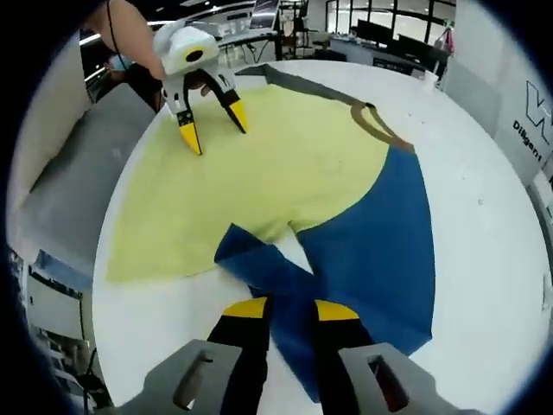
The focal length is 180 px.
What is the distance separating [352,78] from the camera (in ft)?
1.27

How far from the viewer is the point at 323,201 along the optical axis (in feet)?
0.56

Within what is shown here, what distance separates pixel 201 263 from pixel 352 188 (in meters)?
0.16

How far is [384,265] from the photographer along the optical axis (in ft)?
0.45

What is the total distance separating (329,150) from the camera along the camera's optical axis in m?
0.21

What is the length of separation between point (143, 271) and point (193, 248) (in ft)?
0.22

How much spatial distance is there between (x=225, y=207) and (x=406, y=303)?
0.19 m

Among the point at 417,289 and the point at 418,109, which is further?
the point at 418,109

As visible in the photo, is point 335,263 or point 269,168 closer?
point 335,263

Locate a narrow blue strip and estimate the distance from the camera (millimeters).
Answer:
[258,268], 134 millimeters

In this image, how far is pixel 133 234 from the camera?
0.528 ft

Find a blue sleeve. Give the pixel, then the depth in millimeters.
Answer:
(371,233), 153 millimeters

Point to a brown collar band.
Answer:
(376, 124)

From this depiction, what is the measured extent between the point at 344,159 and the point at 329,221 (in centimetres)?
8.9

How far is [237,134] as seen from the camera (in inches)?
9.30

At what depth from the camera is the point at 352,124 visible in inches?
9.50

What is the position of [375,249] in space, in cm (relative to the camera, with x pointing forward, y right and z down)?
(14.6, 7.8, 2.9)

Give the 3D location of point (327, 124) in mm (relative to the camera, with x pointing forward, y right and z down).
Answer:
(240, 59, -134)

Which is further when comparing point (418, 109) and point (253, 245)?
point (418, 109)

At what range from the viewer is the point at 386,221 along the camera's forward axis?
0.16 m
